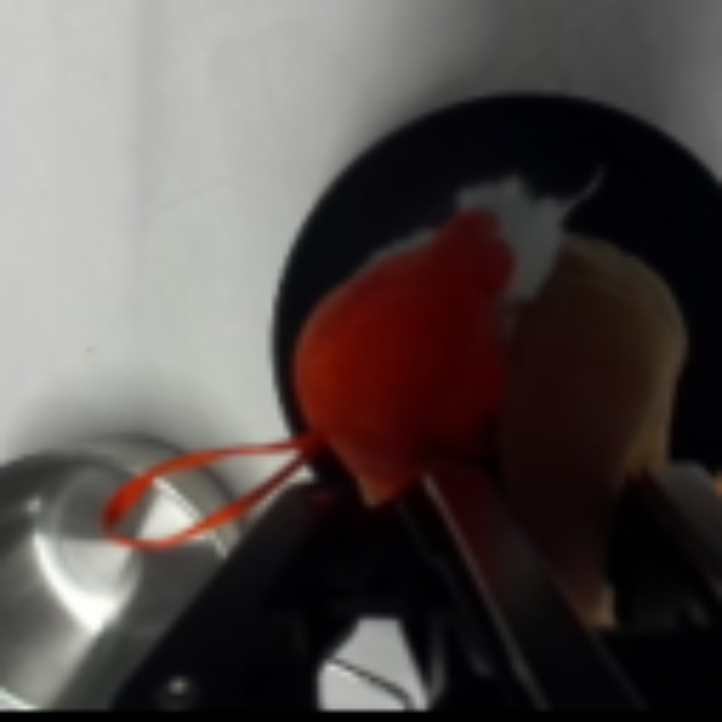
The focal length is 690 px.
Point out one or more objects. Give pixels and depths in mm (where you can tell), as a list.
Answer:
- potato (599, 378)
- small silver metal cup (42, 571): 341 mm

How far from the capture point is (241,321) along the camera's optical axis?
12.29 inches

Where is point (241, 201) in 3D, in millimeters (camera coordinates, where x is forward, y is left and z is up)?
(300, 51, 69)

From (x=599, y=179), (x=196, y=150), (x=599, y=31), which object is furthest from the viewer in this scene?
(x=196, y=150)

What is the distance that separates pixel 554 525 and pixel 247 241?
218mm

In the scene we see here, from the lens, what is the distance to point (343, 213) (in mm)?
241

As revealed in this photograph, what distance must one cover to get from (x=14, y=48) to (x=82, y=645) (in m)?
0.270

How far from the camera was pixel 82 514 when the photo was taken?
0.336 meters

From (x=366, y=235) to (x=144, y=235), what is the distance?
0.115m

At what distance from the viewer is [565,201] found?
0.769ft

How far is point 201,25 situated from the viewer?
0.937 feet

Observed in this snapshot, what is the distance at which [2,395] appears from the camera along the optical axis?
0.333 m

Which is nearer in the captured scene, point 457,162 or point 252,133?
point 457,162

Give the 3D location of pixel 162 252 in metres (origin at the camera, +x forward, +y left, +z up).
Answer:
(0.309, 0.087, 0.048)

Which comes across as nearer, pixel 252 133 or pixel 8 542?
pixel 252 133

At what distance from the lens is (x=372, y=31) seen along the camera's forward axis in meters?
0.279

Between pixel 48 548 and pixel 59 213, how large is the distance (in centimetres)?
15.9

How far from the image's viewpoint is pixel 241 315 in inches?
12.26
